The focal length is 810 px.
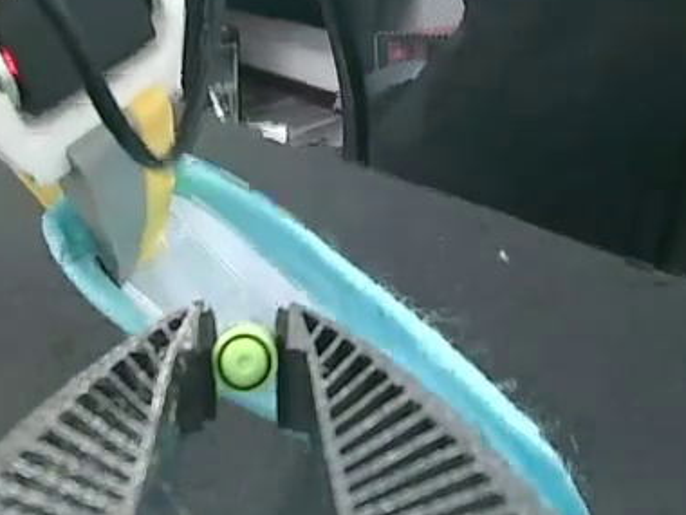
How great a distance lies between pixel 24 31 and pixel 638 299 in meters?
0.357

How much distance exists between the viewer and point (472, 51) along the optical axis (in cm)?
75.3

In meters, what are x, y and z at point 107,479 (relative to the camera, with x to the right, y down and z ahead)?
(-0.027, 0.025, 0.095)

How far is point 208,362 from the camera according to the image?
0.132 meters

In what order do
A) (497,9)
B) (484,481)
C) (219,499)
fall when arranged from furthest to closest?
(497,9) → (219,499) → (484,481)

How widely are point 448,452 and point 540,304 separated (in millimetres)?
338

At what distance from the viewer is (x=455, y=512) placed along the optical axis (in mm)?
93

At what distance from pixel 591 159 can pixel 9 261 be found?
0.524m

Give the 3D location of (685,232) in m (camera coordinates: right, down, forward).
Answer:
(0.311, -0.024, 0.752)

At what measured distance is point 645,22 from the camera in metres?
0.662

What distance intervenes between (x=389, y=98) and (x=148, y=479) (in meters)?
0.798

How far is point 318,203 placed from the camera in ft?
1.667

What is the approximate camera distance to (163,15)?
185 millimetres

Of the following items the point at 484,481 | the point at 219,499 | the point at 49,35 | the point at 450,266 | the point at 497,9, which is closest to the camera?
the point at 484,481

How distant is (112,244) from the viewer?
202 millimetres

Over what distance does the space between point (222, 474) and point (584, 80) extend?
1.721ft

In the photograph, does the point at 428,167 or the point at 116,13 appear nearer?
the point at 116,13

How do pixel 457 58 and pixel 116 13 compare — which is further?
pixel 457 58

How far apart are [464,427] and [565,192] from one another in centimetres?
70.8

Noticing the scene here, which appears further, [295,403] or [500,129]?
[500,129]

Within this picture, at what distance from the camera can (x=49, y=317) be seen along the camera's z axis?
15.70 inches

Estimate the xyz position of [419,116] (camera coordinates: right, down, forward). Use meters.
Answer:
(0.079, -0.145, 0.830)

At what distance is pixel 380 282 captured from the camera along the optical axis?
17.23 inches
